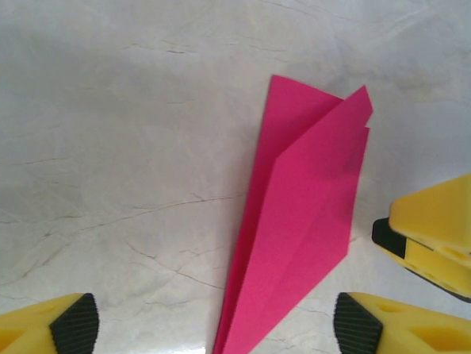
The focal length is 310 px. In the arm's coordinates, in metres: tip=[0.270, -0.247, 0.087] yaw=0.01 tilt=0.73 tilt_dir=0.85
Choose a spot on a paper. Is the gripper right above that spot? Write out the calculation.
Paper: pixel (295, 229)
Spot straight below the gripper: (142, 272)
Gap right in the image ≈ 0.094 m
Gap up in the image ≈ 0.018 m
Image right, in the arm's axes = (cos(yaw), sin(yaw)) = (cos(0.01), sin(0.01)) = (1.000, 0.010)
Image up, in the arm's axes = (-sin(yaw), cos(yaw)) = (-0.010, 1.000)
Move = gap right × image right + gap up × image up = 0.094 × (1.000, 0.010) + 0.018 × (-0.010, 1.000) = (0.094, 0.019) m
New position = tip + move = (0.270, -0.247) + (0.094, 0.019) = (0.364, -0.228) m
Length of the move = √(0.094² + 0.019²) = 0.096 m
Lined up (within 0.02 m)? 0.096 ≥ 0.02, so no
